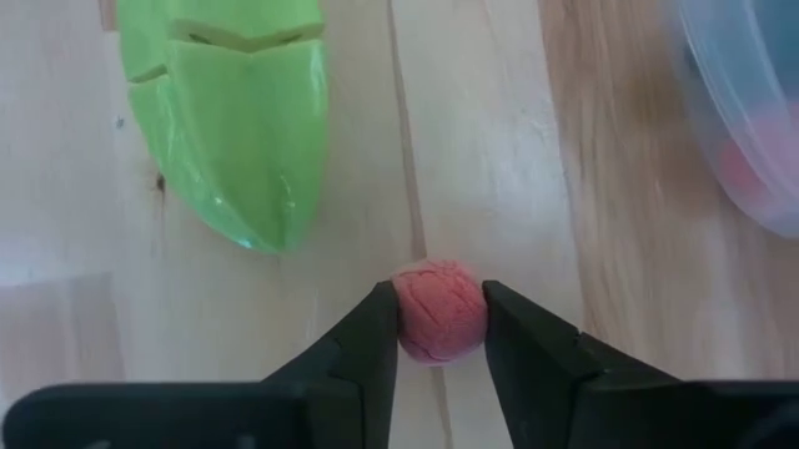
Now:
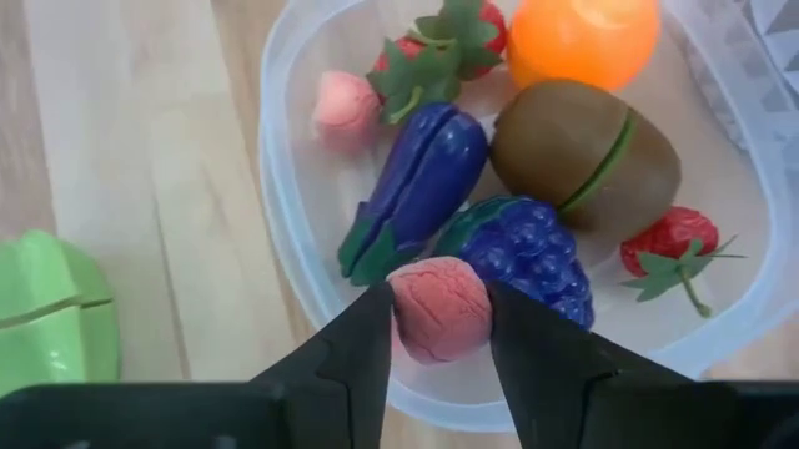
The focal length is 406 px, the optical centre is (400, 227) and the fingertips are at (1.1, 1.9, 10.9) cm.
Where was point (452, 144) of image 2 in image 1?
out of view
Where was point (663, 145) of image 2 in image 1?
out of view
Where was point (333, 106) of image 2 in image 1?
out of view
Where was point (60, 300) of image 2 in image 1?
[302, 25]
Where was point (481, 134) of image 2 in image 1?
out of view
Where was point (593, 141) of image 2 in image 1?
out of view
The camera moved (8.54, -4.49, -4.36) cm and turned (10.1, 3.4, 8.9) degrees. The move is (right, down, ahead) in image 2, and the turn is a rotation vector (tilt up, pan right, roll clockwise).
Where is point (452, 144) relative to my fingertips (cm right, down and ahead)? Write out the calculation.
Same point in image 1: out of view, so can't triangulate
Depth by eye ≈ 14.0 cm
Right of the camera = (x - centre x) × depth / focal length = (452 - 400) × 14.0 / 406 = 1.8 cm
Down from the camera = (y - centre y) × depth / focal length = (144 - 227) × 14.0 / 406 = -2.9 cm
From the fingertips = (right, down, depth) - fingertips = (1.8, -2.9, 14.0) - (1.1, 1.9, 10.9) = (0.7, -4.8, 3.1) cm
Between the fingers? no
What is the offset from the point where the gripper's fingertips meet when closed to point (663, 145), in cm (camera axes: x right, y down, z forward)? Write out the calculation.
Same point in image 1: out of view, so can't triangulate
Depth by eye ≈ 13.1 cm
Right of the camera = (x - centre x) × depth / focal length = (663 - 400) × 13.1 / 406 = 8.5 cm
Down from the camera = (y - centre y) × depth / focal length = (145 - 227) × 13.1 / 406 = -2.6 cm
From the fingertips = (right, down, depth) - fingertips = (8.5, -2.6, 13.1) - (1.1, 1.9, 10.9) = (7.4, -4.5, 2.2) cm
Between the fingers? no
